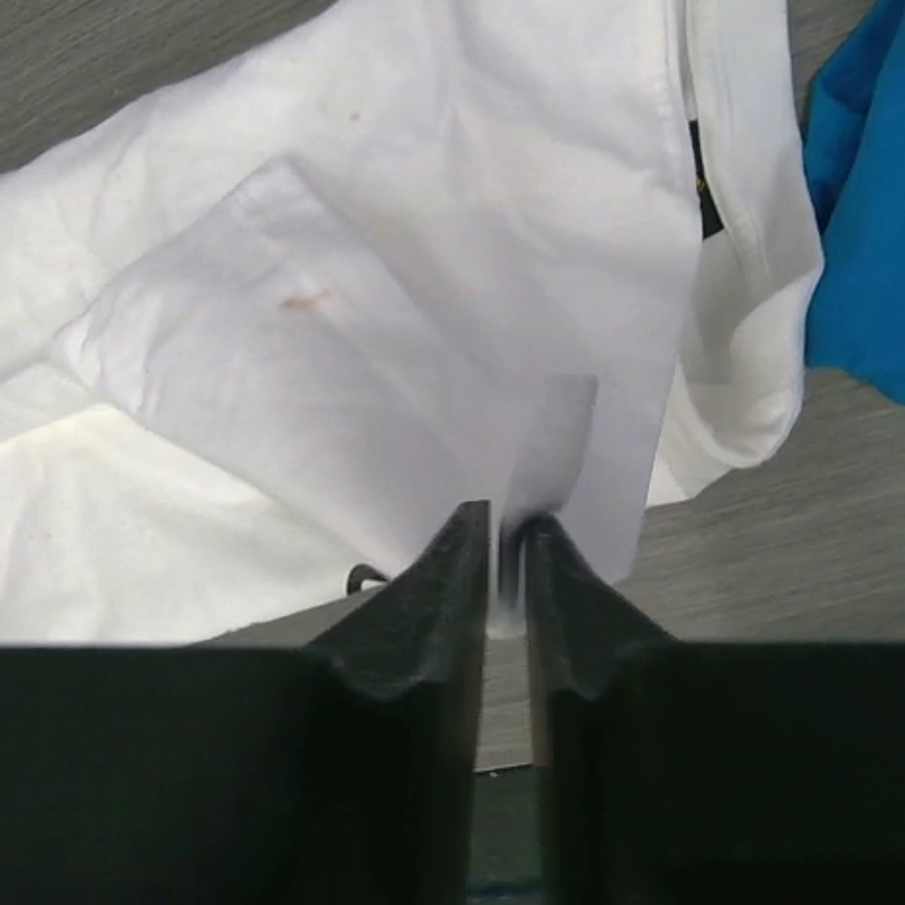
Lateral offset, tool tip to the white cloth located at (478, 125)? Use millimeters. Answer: Best guess: 11 millimeters to the left.
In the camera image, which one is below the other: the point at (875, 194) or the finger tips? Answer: In the camera image, the finger tips are below the point at (875, 194).
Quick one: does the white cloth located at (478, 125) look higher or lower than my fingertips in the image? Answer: In the image, the white cloth located at (478, 125) appears higher than the fingertips.
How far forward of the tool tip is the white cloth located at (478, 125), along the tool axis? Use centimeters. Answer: Approximately 17 centimeters.
